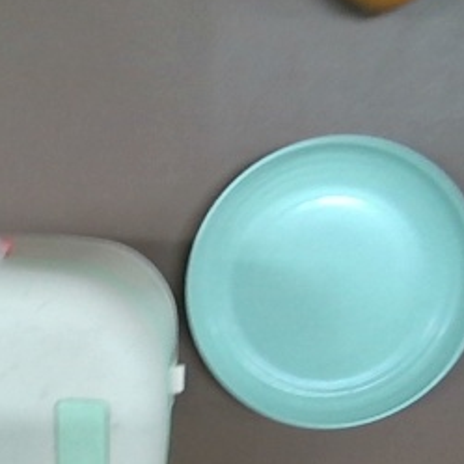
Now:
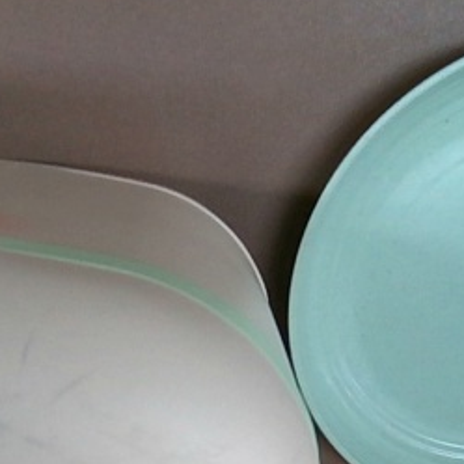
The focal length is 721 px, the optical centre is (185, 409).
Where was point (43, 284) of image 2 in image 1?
[33, 273]
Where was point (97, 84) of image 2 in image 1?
[73, 189]
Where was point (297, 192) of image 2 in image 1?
[190, 240]
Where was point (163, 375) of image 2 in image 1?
[79, 303]
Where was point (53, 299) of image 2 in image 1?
[37, 278]
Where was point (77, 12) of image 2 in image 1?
[59, 152]
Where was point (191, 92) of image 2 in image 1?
[124, 189]
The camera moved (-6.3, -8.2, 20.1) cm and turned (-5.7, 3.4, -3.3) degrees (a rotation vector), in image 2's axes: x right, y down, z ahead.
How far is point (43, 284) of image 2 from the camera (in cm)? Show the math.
Same point in image 1: (33, 273)
Lens distortion: small
With the camera's turn undone = (33, 273) rotated by (5.7, -3.4, 3.3) degrees = (-6, 184)
Disparity in y = 184 - 284 = -100 px
Pixels from centre = 184 - 409 = -225 px
Depth = (focal length · move down - pixels from centre · move ahead) / disparity = (721 · (-8.2) - (-225) · 20.1) / (-100) = (-5912.2 - (-4522.5)) / (-100) = -1389.7 / (-100) = 13.9 cm
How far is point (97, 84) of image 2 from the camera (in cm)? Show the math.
Same point in image 1: (73, 189)
Lens distortion: small
With the camera's turn undone = (73, 189) rotated by (5.7, -3.4, 3.3) degrees = (39, 97)
Disparity in x = 39 - 97 = -58 px
Pixels from centre = 39 - 185 = -146 px
Depth = (focal length · move right - pixels from centre · move ahead) / disparity = (721 · (-6.3) - (-146) · 20.1) / (-58) = (-4542.3 - (-2934.6)) / (-58) = -1607.7 / (-58) = 27.7 cm
